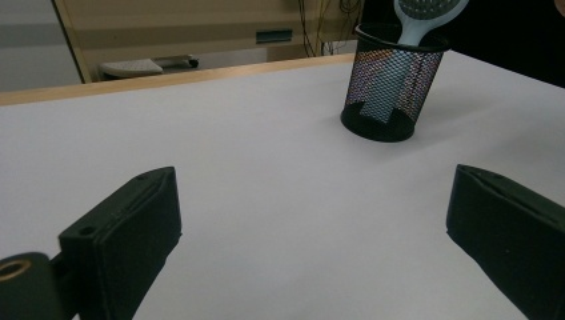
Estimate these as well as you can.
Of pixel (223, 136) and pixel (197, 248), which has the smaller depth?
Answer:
I'd say pixel (197, 248).
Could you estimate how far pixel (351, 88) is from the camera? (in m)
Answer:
The camera is 0.307 m from pixel (351, 88).
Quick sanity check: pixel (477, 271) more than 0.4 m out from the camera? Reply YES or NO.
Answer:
NO
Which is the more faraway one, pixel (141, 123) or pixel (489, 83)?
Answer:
Pixel (489, 83) is further.
